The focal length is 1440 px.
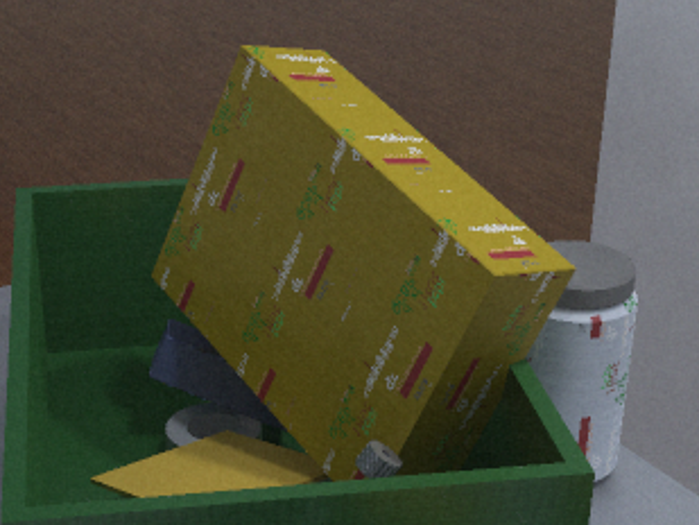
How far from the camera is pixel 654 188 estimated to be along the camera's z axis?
4.371 ft

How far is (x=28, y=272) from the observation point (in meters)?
0.819

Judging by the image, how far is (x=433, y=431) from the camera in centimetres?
72.3

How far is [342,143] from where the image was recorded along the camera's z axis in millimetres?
733

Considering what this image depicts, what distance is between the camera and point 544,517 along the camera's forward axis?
0.646 meters

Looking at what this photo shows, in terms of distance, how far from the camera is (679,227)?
1315 millimetres

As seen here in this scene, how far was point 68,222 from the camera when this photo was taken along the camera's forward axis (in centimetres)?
94.0

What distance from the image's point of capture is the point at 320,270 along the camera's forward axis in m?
0.749

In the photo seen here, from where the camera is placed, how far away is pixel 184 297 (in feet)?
2.722
